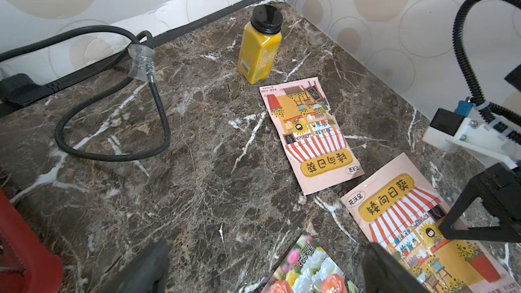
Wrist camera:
> my fingertips and the yellow bottle: how far apart?
27.1 cm
> In 3D, how far are the fingertips from the flower packet at pixel (x=322, y=160)?
26.1 cm
